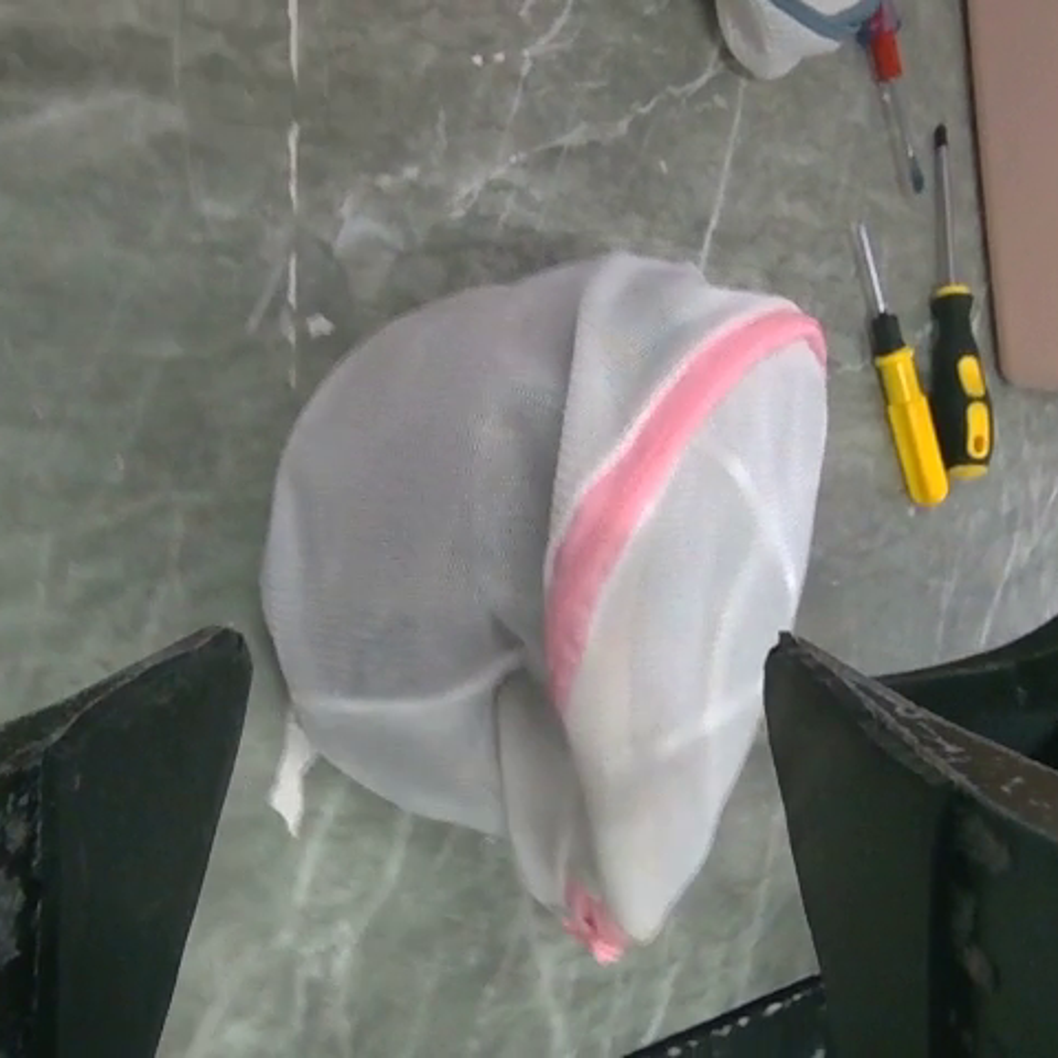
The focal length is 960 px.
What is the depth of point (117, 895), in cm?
10.4
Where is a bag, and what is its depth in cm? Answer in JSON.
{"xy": [554, 461], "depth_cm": 19.4}
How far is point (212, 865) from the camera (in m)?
0.262
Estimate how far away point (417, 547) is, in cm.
21.9
